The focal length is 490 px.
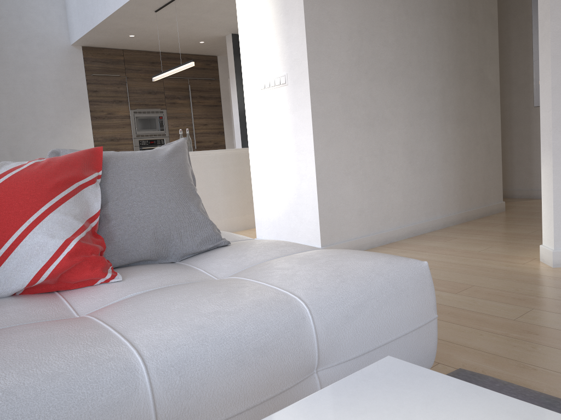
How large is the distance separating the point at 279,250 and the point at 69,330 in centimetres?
80

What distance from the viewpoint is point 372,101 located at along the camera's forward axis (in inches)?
142

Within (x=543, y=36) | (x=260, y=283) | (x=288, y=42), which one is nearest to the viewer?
(x=260, y=283)

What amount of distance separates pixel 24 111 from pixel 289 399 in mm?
6593

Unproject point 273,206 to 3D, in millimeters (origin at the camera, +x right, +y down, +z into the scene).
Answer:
(-56, -23, 3695)

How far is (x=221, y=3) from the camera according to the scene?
5498 mm

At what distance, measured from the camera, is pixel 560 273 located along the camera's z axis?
8.59ft

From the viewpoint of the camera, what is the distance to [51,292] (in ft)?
4.44

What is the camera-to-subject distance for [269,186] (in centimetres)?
369

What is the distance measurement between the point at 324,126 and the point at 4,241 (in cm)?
236

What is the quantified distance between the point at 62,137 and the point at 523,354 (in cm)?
657

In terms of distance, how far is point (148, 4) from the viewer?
17.4 ft

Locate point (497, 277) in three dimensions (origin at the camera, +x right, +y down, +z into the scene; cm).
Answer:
(117, 37, 263)

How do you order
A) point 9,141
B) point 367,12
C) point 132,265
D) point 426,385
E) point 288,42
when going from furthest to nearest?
point 9,141 > point 367,12 > point 288,42 > point 132,265 > point 426,385

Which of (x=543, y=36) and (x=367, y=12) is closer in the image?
(x=543, y=36)

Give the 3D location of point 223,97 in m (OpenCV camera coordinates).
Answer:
(-0.98, -1.94, 8.39)

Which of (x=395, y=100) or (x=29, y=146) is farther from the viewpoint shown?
(x=29, y=146)

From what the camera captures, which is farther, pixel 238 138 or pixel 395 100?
pixel 238 138

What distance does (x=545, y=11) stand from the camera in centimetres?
263

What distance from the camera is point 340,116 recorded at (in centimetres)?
341

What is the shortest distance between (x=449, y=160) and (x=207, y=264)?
3266 mm

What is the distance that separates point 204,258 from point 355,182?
6.85ft

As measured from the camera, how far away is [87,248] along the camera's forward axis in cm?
138
